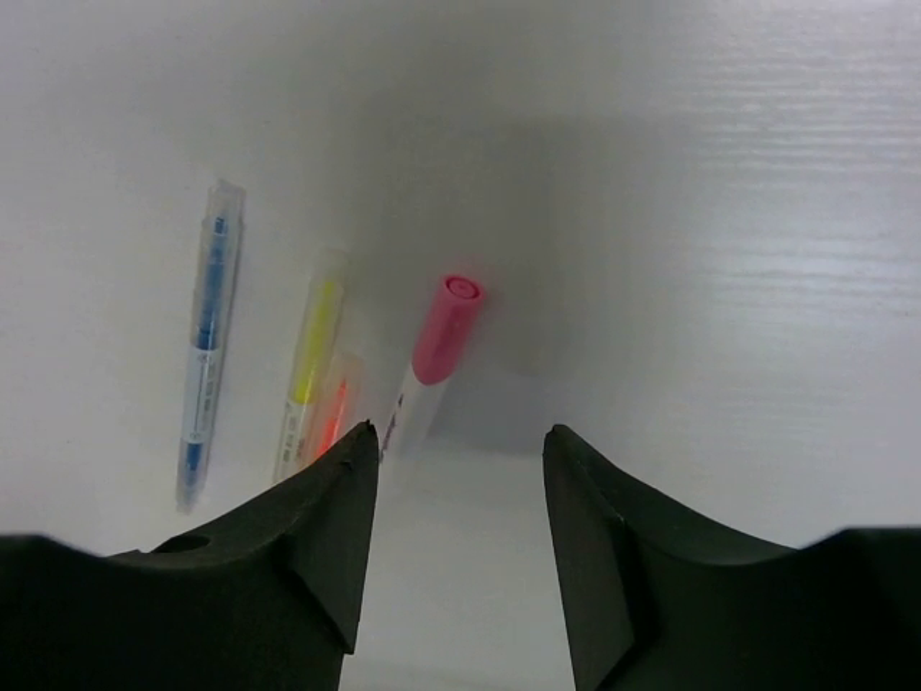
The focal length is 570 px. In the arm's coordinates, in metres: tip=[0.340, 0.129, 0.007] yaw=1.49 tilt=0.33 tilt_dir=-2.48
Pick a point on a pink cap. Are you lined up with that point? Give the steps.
Pink cap: pixel (458, 301)
Where the gripper would land: (477, 384)
Offset right in the picture ≈ -0.004 m
Offset up in the picture ≈ 0.030 m
Picture right, in the arm's axes = (cos(yaw), sin(yaw)) = (cos(1.49), sin(1.49)) = (0.081, 0.997)
Picture up, in the arm's axes = (-sin(yaw), cos(yaw)) = (-0.997, 0.081)
Move = offset right × picture right + offset up × picture up = -0.004 × (0.081, 0.997) + 0.030 × (-0.997, 0.081) = (-0.030, -0.002) m
New position = tip + move = (0.340, 0.129) + (-0.030, -0.002) = (0.310, 0.127) m
Distance to move = √((-0.030)² + (-0.002)²) = 0.030 m
Lined up (within 0.02 m)? 0.030 ≥ 0.02, so no
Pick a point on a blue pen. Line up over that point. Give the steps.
Blue pen: pixel (222, 226)
Where the gripper would land: (477, 384)
Offset right in the picture ≈ -0.071 m
Offset up in the picture ≈ 0.043 m
Picture right, in the arm's axes = (cos(yaw), sin(yaw)) = (cos(1.49), sin(1.49)) = (0.081, 0.997)
Picture up, in the arm's axes = (-sin(yaw), cos(yaw)) = (-0.997, 0.081)
Move = offset right × picture right + offset up × picture up = -0.071 × (0.081, 0.997) + 0.043 × (-0.997, 0.081) = (-0.049, -0.067) m
New position = tip + move = (0.340, 0.129) + (-0.049, -0.067) = (0.291, 0.062) m
Distance to move = √((-0.049)² + (-0.067)²) = 0.083 m
Already lined up (within 0.02 m)? 0.083 ≥ 0.02, so no
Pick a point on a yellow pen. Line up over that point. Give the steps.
Yellow pen: pixel (327, 284)
Where the gripper would land: (477, 384)
Offset right in the picture ≈ -0.042 m
Offset up in the picture ≈ 0.029 m
Picture right, in the arm's axes = (cos(yaw), sin(yaw)) = (cos(1.49), sin(1.49)) = (0.081, 0.997)
Picture up, in the arm's axes = (-sin(yaw), cos(yaw)) = (-0.997, 0.081)
Move = offset right × picture right + offset up × picture up = -0.042 × (0.081, 0.997) + 0.029 × (-0.997, 0.081) = (-0.032, -0.040) m
New position = tip + move = (0.340, 0.129) + (-0.032, -0.040) = (0.308, 0.089) m
Distance to move = √((-0.032)² + (-0.040)²) = 0.051 m
Already lined up (within 0.02 m)? 0.051 ≥ 0.02, so no
